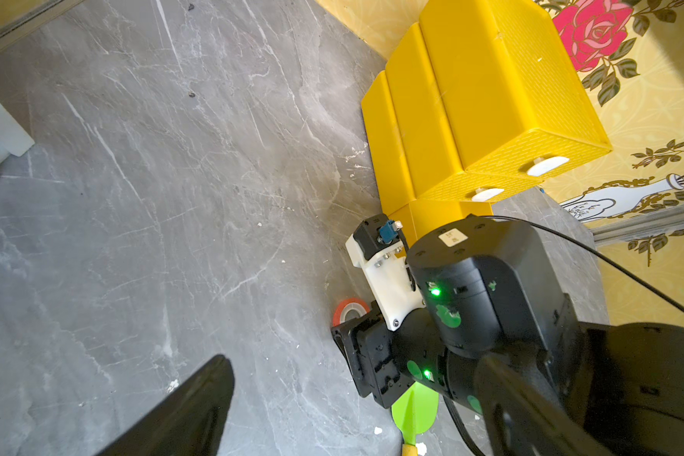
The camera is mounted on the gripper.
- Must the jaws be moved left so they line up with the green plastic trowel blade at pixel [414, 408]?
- no
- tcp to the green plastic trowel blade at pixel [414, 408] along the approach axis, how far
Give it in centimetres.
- 13 centimetres ahead.
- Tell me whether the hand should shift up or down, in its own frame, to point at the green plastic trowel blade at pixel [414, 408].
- It's down in the gripper's frame.
